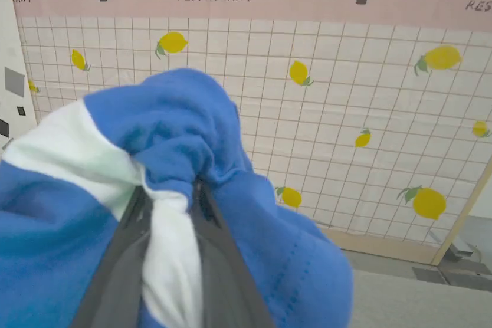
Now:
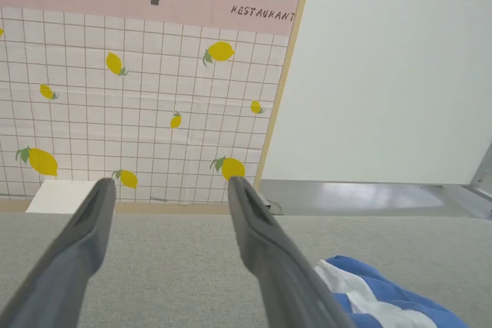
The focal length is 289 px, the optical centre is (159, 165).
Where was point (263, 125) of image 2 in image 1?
[486, 152]
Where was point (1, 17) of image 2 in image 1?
[187, 28]
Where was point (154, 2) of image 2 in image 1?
[361, 1]
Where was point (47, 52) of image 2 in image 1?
[226, 62]
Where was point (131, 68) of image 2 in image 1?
[317, 78]
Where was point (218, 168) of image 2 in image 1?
[408, 199]
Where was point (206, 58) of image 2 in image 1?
[420, 66]
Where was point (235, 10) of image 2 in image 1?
[471, 6]
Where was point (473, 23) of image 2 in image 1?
out of view
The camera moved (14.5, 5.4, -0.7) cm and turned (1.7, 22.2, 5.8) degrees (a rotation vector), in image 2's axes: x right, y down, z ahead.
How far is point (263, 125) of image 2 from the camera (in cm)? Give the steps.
Same point in image 1: (486, 152)
Lens distortion: too large to triangulate
Depth by eye ≈ 87.6 cm
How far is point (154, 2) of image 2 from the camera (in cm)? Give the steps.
Same point in image 1: (361, 1)
Lens distortion: too large to triangulate
Depth by eye ≈ 71.0 cm
